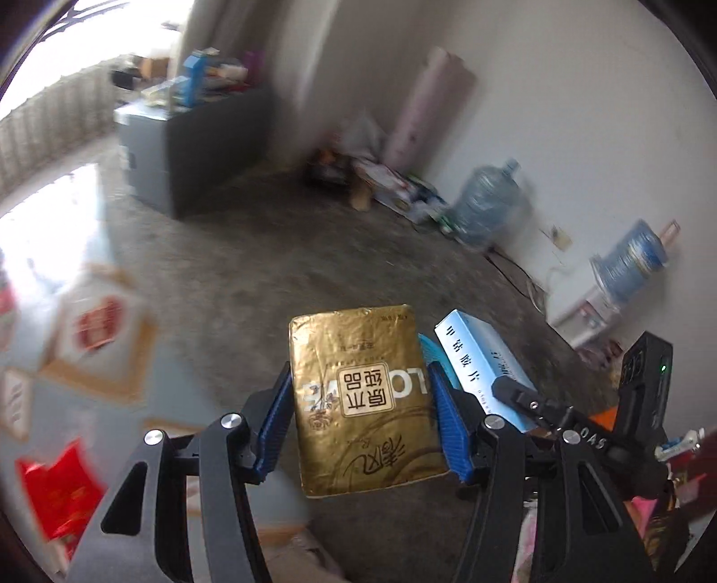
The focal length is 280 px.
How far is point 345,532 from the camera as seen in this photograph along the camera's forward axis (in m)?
0.479

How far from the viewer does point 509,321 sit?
3.407 feet

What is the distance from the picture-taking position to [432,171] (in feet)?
4.443

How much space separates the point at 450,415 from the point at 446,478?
723mm

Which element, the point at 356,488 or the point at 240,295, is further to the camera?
the point at 240,295

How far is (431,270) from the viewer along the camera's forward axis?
104.8 centimetres

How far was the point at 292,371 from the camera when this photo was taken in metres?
0.104

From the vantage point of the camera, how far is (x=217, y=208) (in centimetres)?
89.3

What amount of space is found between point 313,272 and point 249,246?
0.767 ft

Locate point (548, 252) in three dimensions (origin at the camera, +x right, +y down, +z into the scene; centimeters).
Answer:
(99.6, -26.2, 117.9)

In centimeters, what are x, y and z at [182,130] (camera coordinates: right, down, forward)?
(-53.7, -52.6, 59.4)

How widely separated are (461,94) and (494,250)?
83.7 cm

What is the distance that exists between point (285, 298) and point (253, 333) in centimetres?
14.6

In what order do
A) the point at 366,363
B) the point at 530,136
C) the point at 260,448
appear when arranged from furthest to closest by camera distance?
the point at 530,136 > the point at 366,363 > the point at 260,448

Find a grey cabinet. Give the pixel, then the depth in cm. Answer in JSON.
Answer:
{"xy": [188, 148], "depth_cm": 67.0}

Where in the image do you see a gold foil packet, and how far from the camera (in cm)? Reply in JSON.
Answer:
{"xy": [365, 403], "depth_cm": 9.7}

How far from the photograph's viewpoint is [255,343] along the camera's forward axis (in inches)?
26.78

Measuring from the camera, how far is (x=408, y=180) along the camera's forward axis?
1235mm

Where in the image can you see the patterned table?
[67, 358]

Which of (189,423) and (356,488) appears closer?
(356,488)

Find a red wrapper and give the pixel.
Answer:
(58, 489)
